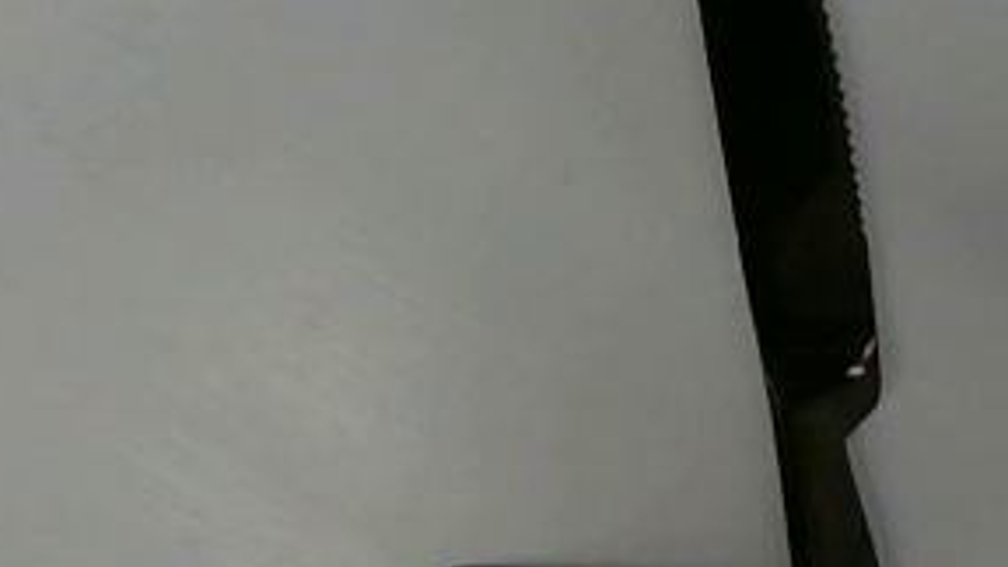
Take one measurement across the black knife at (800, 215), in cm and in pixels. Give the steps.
True size: about 1.9 cm
Opposite edges: (737, 225), (858, 206)
Size in the image = sqrt((858 - 737)^2 + (225 - 206)^2) = 122 px
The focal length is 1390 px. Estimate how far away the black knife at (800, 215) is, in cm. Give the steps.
Distance from the camera = focal length * true size / size in the image = 1390 * 1.9 / 122 = 21.6 cm
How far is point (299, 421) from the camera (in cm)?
24.2
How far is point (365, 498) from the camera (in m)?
0.253
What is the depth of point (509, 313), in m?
0.228
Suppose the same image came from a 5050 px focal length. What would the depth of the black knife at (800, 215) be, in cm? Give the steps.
Distance from the camera = focal length * true size / size in the image = 5050 * 1.9 / 122 = 78.6 cm
